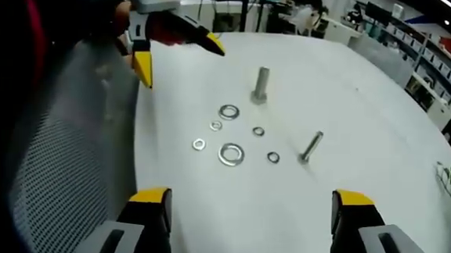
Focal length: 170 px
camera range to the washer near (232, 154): 22.5 centimeters
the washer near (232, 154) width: 3.4 centimeters
